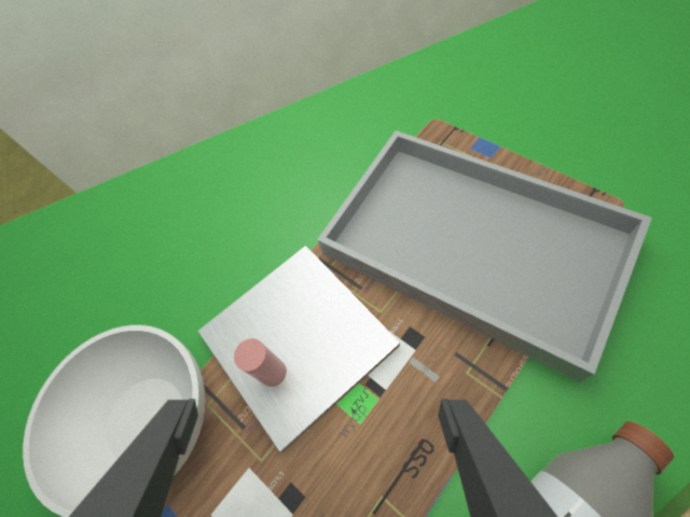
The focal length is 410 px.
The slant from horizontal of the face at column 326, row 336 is 0 degrees.
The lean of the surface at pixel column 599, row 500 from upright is 79 degrees.
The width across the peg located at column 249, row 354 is 2.4 centimetres.
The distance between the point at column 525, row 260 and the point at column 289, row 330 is 21.6 centimetres.
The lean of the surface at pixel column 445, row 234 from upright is 90 degrees.
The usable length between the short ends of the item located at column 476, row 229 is 22.9 centimetres.
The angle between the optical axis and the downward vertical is 29 degrees.
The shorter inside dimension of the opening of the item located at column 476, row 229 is 13.7 centimetres.
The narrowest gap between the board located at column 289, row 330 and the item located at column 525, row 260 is 0.8 centimetres.
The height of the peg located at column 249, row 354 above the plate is 5.7 centimetres.
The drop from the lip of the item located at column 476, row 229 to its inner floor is 2.2 centimetres.
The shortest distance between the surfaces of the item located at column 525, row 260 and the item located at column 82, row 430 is 14.3 centimetres.
